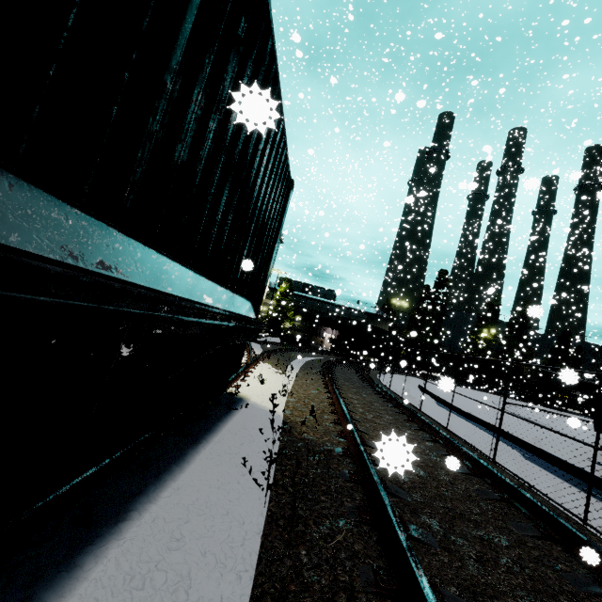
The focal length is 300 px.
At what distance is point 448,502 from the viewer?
3465 mm

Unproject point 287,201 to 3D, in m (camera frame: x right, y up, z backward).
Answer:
(-0.25, 1.80, -5.47)

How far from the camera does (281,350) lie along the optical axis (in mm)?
18250

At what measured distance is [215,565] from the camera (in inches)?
71.9

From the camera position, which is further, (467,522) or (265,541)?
(467,522)

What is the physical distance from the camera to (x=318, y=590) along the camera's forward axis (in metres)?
1.82

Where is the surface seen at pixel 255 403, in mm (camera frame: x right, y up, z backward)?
(-819, -1833, -5406)

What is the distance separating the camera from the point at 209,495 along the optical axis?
2402 millimetres

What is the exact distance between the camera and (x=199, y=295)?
2.26 meters

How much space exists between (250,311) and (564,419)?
4000 cm

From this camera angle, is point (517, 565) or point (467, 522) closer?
point (517, 565)

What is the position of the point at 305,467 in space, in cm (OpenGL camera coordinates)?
(5, -193, -348)

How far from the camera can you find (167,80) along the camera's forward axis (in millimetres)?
1549

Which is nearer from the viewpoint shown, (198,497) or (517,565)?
(198,497)

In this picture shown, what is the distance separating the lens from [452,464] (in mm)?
3805

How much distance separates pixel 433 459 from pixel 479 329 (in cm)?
5740

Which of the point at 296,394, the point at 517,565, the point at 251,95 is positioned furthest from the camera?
the point at 296,394

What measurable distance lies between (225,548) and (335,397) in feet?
19.0

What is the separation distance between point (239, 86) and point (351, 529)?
12.1 feet

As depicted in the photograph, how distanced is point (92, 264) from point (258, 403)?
4856 mm

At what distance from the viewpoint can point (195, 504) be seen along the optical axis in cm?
223

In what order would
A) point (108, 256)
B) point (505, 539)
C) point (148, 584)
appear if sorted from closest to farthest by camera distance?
point (108, 256)
point (148, 584)
point (505, 539)

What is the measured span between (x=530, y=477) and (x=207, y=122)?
25.9 ft
